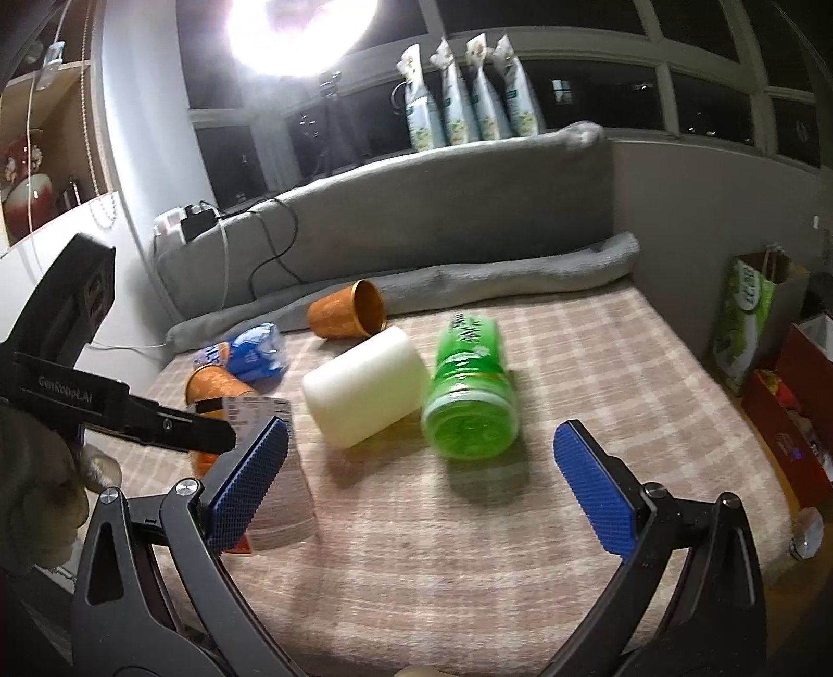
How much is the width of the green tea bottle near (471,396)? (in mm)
~57 mm
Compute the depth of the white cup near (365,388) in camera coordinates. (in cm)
~22.3 cm
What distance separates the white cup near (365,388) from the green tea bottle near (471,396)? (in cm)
~8.1 cm
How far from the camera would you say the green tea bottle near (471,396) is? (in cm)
~18.1 cm
